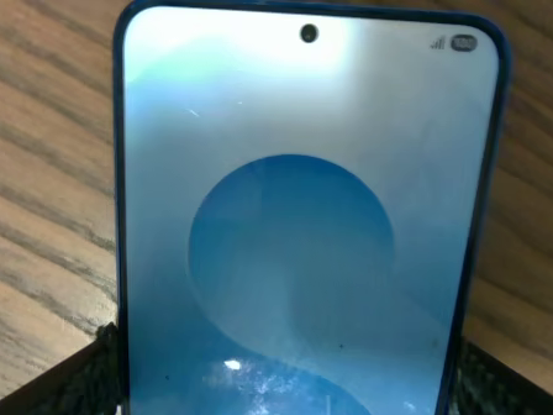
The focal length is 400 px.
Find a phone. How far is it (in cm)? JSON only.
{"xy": [307, 113], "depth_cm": 7.7}
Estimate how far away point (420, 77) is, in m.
0.075
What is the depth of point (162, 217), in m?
0.083
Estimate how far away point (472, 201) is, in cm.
8.0
